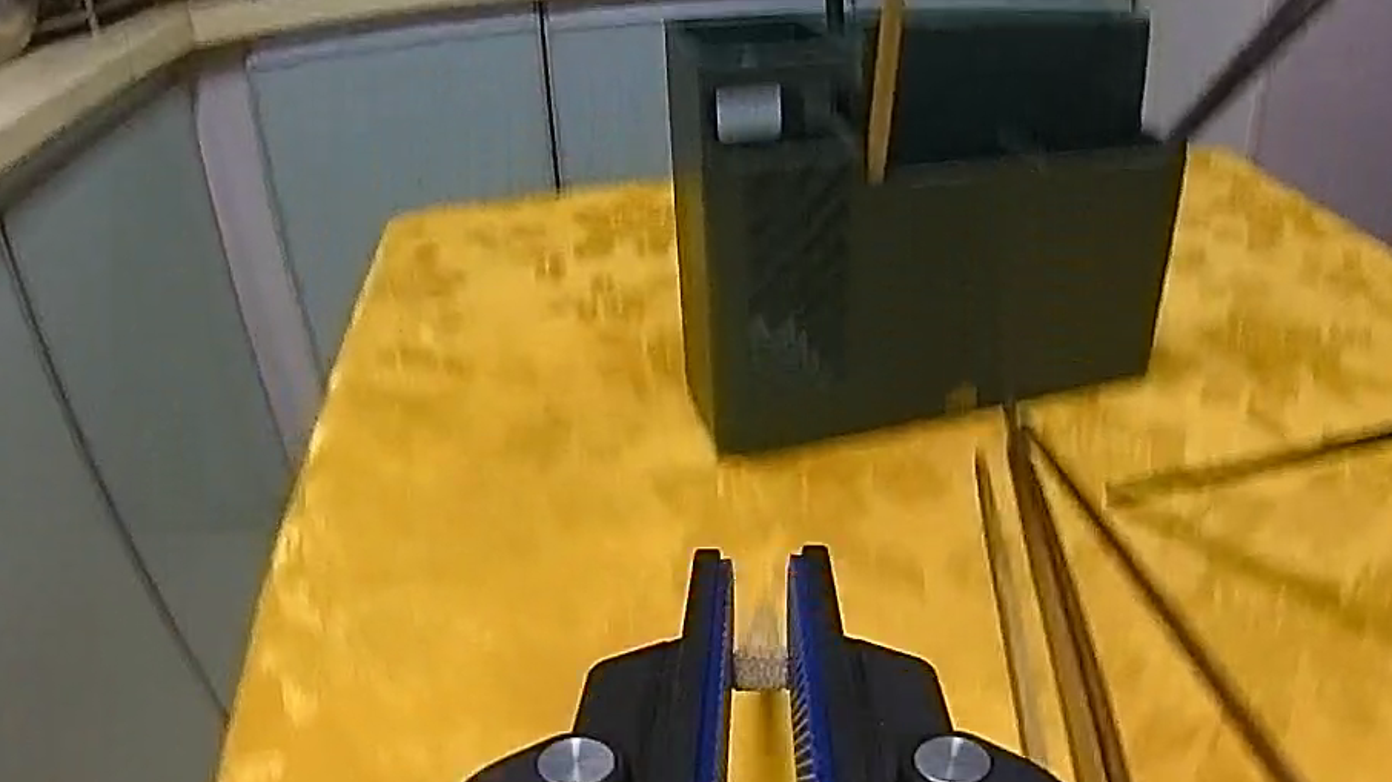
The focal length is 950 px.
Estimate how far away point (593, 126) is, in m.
1.099
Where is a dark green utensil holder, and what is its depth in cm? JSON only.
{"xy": [936, 284], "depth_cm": 36.3}
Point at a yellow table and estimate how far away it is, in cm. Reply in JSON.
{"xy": [506, 470], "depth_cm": 37.9}
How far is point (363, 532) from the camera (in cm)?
34.5
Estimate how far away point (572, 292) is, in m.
0.515
